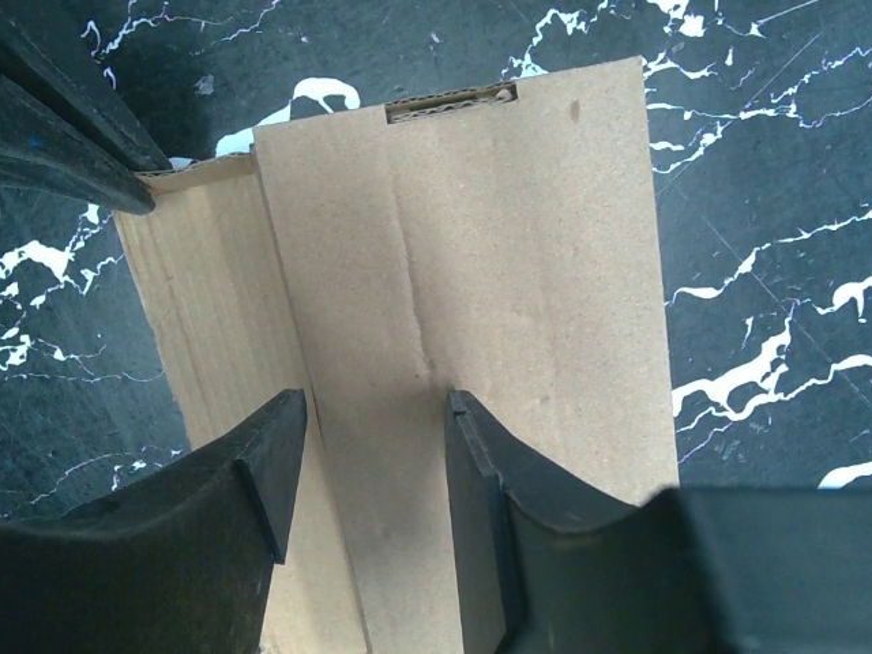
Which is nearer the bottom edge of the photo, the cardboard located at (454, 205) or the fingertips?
The fingertips are closer to the bottom edge than the cardboard located at (454, 205).

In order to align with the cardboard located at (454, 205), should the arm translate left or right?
Easy: right.

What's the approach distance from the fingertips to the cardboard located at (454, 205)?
1.1 in forward.

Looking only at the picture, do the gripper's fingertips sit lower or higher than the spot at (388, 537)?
The gripper's fingertips are higher in the picture.

